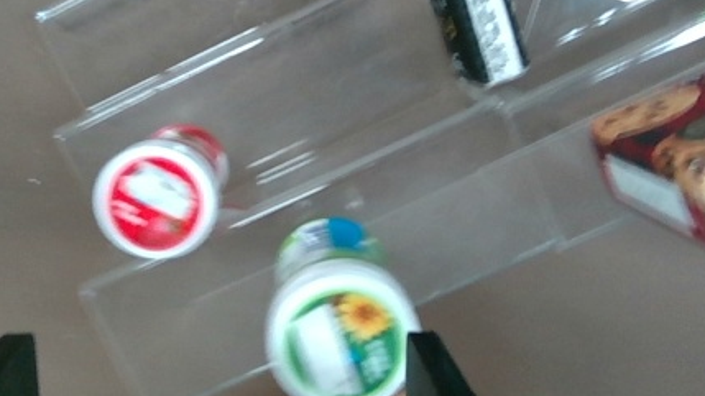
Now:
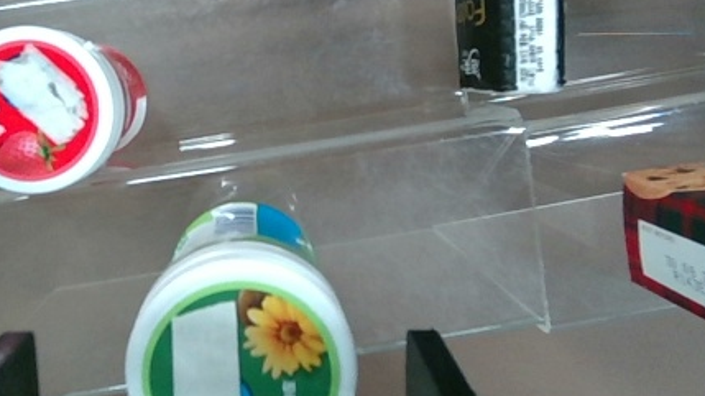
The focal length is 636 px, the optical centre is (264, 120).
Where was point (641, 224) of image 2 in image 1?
[609, 157]
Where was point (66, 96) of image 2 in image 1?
[176, 186]
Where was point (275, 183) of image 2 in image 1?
[335, 195]
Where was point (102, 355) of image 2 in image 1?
[250, 348]
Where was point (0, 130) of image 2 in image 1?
[140, 221]
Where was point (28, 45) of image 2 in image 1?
[140, 160]
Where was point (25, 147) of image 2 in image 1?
[159, 227]
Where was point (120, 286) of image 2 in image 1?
[249, 298]
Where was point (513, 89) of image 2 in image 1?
[491, 80]
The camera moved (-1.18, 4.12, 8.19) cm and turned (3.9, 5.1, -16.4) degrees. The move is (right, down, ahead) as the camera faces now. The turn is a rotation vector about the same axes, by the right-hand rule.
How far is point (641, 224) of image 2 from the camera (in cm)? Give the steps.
Same point in image 1: (609, 157)
Lens distortion: small
With the camera's turn undone = (609, 157) rotated by (-3.9, -5.1, 16.4) degrees = (514, 283)
Shift in x = 514 - 641 = -127 px
Pixels from centre = 514 - 264 = 250 px
Depth = (focal length * move right - pixels from centre * move ahead) / shift = (636 * (-1.18) - 250 * 8.19) / (-127) = (-750.48 - 2047.5) / (-127) = -2797.98 / (-127) = 22.0 cm
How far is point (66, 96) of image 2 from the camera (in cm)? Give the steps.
Same point in image 1: (176, 186)
Lens distortion: small
With the camera's turn undone = (176, 186) rotated by (-3.9, -5.1, 16.4) degrees = (95, 195)
Shift in y = 195 - 96 = 99 px
Pixels from centre = 195 - 120 = 75 px
Depth = (focal length * move down - pixels from centre * move ahead) / shift = (636 * 4.12 - 75 * 8.19) / 99 = (2620.32 - 614.25) / 99 = 2006.07 / 99 = 20.3 cm
